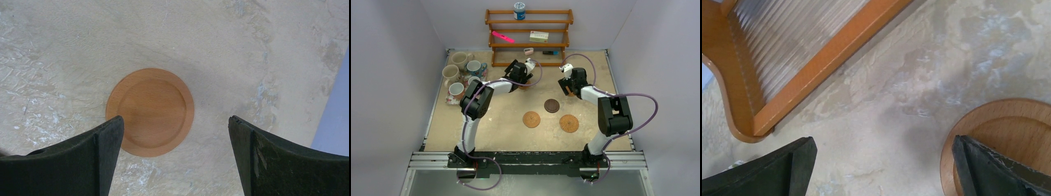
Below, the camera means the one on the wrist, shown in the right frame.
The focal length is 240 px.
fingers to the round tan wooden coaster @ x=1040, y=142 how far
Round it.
The round tan wooden coaster @ x=1040, y=142 is 9 cm away.
